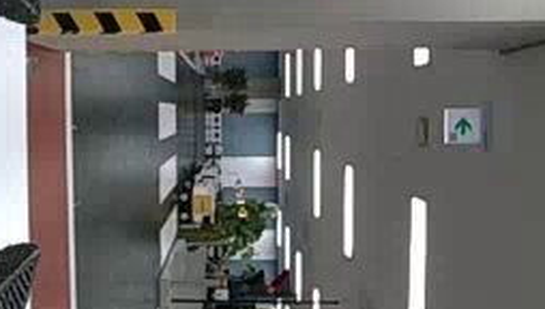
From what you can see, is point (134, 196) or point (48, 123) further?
point (134, 196)

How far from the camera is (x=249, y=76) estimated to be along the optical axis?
40.558ft

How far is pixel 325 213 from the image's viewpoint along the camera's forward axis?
833.4 centimetres

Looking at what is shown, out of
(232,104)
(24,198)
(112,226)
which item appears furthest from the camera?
(232,104)

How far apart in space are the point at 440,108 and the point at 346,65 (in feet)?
9.96

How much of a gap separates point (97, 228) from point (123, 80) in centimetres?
155.7

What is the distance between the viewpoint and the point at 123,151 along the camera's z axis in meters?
4.44

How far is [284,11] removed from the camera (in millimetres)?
2004

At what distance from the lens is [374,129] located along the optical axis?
5.53 m

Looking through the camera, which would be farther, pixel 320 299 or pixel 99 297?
pixel 320 299

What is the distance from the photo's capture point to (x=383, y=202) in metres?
5.23

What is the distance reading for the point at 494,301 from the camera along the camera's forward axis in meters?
3.10

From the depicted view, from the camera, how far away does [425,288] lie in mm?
4144

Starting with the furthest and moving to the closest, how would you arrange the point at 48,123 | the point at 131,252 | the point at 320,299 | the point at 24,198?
the point at 320,299 > the point at 131,252 > the point at 48,123 > the point at 24,198

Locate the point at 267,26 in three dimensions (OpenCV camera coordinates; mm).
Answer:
(-27, -565, 2039)

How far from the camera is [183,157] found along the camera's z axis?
951.9 cm

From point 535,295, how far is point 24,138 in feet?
9.47

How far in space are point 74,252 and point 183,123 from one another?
664.9 cm

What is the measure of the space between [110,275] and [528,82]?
11.245ft

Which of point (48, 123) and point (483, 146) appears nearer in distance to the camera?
point (48, 123)

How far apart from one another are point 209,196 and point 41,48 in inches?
254.27

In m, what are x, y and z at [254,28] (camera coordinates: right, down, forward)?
(-0.086, -0.571, 2.091)

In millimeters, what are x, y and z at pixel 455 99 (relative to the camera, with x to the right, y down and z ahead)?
(1324, -403, 3526)
